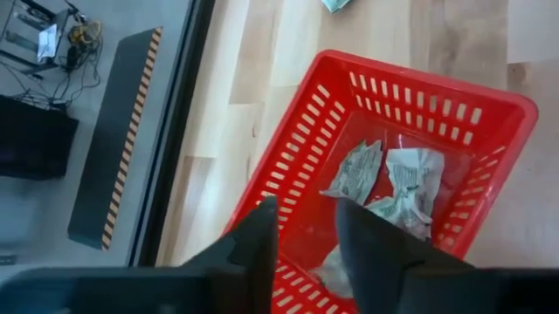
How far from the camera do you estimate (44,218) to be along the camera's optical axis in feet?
6.57

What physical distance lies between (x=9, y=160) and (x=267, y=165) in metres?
2.35

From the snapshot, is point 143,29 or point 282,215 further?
point 143,29

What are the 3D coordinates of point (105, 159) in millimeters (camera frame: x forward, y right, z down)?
(1789, -1126, -2)

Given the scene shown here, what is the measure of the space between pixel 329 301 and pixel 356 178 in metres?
0.08

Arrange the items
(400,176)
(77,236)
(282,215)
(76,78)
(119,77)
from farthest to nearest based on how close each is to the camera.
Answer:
(76,78) → (119,77) → (77,236) → (282,215) → (400,176)

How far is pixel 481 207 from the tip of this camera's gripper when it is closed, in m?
0.07

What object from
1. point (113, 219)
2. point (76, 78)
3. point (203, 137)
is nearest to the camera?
point (203, 137)

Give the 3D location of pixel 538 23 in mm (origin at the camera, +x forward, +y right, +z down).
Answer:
(170, 155, -83)

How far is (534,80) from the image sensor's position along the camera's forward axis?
16.4 cm

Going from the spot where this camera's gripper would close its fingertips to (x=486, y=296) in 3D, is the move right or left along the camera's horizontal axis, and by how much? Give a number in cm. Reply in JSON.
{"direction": "right", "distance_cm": 1.8}

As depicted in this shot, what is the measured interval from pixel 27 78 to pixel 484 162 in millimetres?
3350

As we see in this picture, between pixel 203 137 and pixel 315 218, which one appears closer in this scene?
pixel 315 218

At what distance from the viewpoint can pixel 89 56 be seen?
2245mm

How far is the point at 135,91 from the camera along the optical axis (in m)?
1.78

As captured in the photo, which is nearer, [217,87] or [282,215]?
[282,215]

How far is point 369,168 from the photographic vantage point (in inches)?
7.31

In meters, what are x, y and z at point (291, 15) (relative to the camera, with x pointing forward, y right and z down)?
(0.264, 0.009, -0.136)

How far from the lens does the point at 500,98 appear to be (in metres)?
0.12

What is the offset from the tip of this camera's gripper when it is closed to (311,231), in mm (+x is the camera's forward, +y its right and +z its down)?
(95, 11, 33)

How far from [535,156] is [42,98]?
9.836 ft

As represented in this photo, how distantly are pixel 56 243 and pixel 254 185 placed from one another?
7.579ft

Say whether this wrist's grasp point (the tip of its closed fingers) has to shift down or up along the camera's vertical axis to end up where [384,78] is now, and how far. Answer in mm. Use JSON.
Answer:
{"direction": "up", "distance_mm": 64}

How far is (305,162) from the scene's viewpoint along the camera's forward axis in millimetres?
199

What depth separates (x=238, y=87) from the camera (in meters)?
0.28

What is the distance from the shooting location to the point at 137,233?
271 millimetres

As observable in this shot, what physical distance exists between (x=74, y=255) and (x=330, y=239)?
82.66 inches
